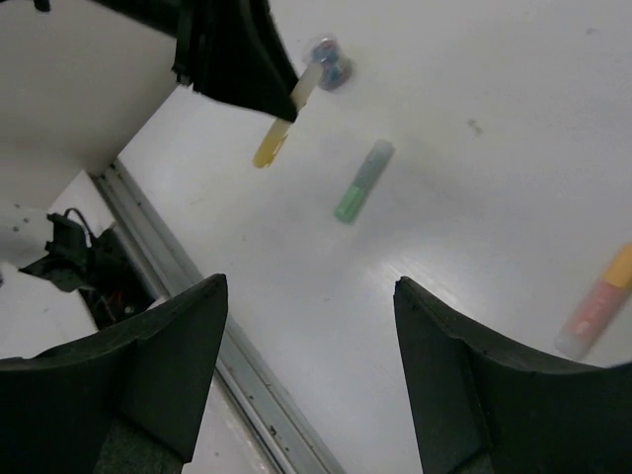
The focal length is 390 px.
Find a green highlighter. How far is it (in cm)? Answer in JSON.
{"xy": [382, 150], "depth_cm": 50.4}
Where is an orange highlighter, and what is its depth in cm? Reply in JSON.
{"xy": [599, 306], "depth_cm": 34.0}
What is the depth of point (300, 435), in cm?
42.6
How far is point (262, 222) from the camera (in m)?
0.553
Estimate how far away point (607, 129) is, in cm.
40.1
